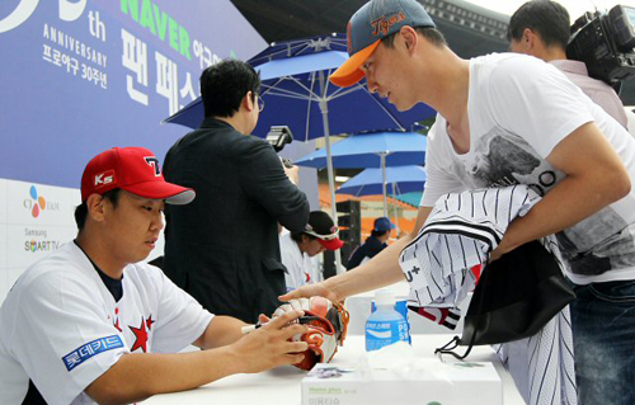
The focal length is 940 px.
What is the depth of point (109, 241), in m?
2.48
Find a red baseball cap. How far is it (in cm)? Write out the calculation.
Pixel: (131, 177)
Opposite edges: (86, 166), (194, 192)
Size in pixels = sqrt((194 - 86)^2 + (192 - 166)^2) = 111 px
True size: about 29.8 cm
Distance = focal length * true size / size in pixels = 940 * 29.8 / 111 = 252.4 cm
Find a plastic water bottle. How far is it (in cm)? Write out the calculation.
Pixel: (385, 323)
Opposite edges: (384, 345), (387, 291)
Size in pixels = sqrt((387 - 384)^2 + (345 - 291)^2) = 54 px
True size: about 13.5 cm
Distance = focal length * true size / size in pixels = 940 * 13.5 / 54 = 235.0 cm
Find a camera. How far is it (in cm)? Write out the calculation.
Pixel: (280, 140)
Opposite edges: (276, 126), (288, 166)
Size in pixels = sqrt((288 - 276)^2 + (166 - 126)^2) = 42 px
True size: about 17.2 cm
Distance = focal length * true size / size in pixels = 940 * 17.2 / 42 = 385.0 cm
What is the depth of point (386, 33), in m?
2.37
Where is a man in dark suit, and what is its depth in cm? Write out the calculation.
Pixel: (230, 202)
Opposite edges: (227, 60), (235, 316)
Size in pixels = sqrt((235 - 227)^2 + (316 - 60)^2) = 256 px
True size: about 83.2 cm
Distance = focal length * true size / size in pixels = 940 * 83.2 / 256 = 305.5 cm
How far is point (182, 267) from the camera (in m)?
3.10
